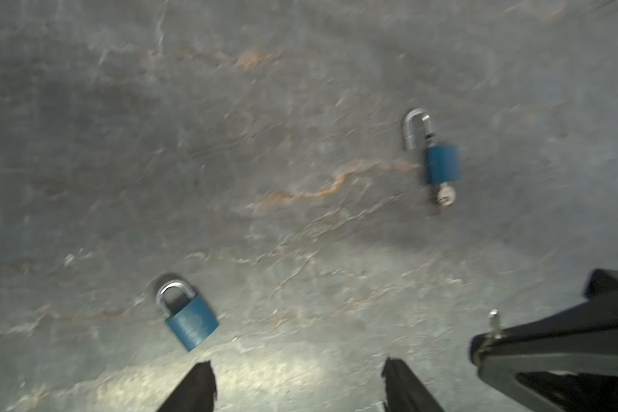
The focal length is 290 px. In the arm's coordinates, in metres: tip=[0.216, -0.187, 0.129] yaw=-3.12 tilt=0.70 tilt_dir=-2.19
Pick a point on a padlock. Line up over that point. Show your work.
Padlock: at (194, 321)
Where the gripper would land: (214, 307)
Error right in the picture ≈ -0.015 m
Error up in the picture ≈ -0.005 m
Picture right, in the arm's axes = (cos(yaw), sin(yaw)) = (cos(-3.12), sin(-3.12)) = (-1.000, -0.022)
Picture up, in the arm's axes = (-sin(yaw), cos(yaw)) = (0.022, -1.000)
Move = error right × picture right + error up × picture up = -0.015 × (-1.000, -0.022) + (-0.005) × (0.022, -1.000) = (0.015, 0.005) m
Target = tip + move = (0.216, -0.187) + (0.015, 0.005) = (0.231, -0.182) m
Distance to move = √(0.015² + 0.005²) = 0.016 m
Lined up before moving (within 0.02 m)? 0.016 < 0.02, so yes
